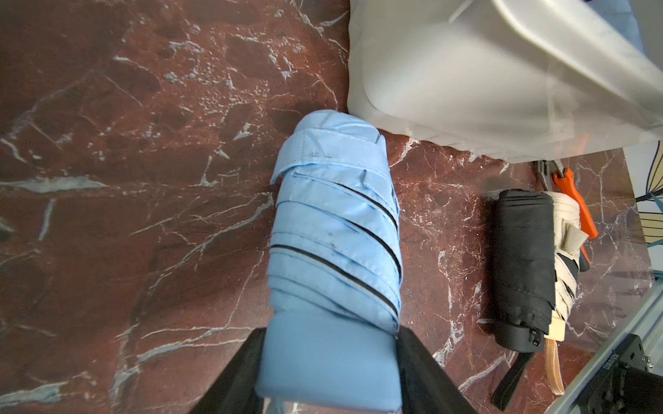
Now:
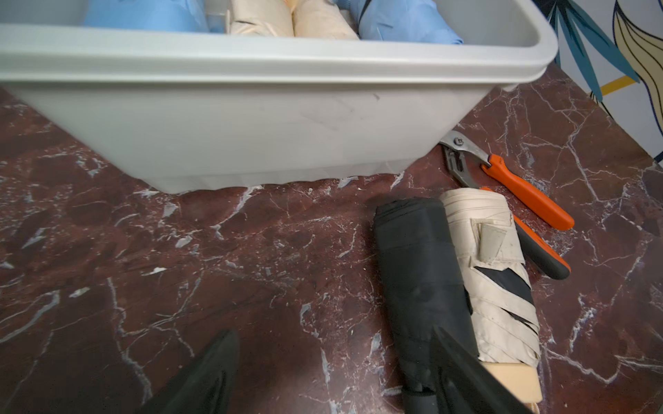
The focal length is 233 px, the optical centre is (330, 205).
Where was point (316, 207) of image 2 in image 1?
[453, 174]
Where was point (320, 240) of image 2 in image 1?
[454, 203]
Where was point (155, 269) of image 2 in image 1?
hidden
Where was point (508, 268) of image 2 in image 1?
[573, 259]
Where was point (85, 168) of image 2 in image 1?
[278, 66]
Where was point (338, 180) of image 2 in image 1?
[469, 154]
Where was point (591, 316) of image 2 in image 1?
[580, 297]
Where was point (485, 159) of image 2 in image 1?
[561, 170]
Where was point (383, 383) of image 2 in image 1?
[478, 315]
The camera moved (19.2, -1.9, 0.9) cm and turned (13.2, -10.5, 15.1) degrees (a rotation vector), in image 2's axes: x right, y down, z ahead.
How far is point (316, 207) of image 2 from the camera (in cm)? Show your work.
Same point in image 1: (453, 174)
Lens distortion: small
With the camera's turn undone = (453, 174) rotated by (-13.2, 10.5, -15.1) degrees = (503, 187)
Parallax in x = 503 - 316 = 187 px
Pixels from centre = 503 - 330 = 173 px
Depth = (focal length * move right - pixels from centre * move ahead) / parallax = (233 * 19.2 - 173 * 0.9) / 187 = (4473.6 - 155.7) / 187 = 4317.9 / 187 = 23.1 cm
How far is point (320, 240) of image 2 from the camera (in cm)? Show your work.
Same point in image 1: (454, 203)
Lens distortion: small
With the camera's turn undone = (454, 203) rotated by (-13.2, 10.5, -15.1) degrees = (518, 217)
Parallax in x = 518 - 320 = 198 px
Pixels from centre = 518 - 330 = 188 px
Depth = (focal length * move right - pixels from centre * move ahead) / parallax = (233 * 19.2 - 188 * 0.9) / 198 = (4473.6 - 169.2) / 198 = 4304.4 / 198 = 21.7 cm
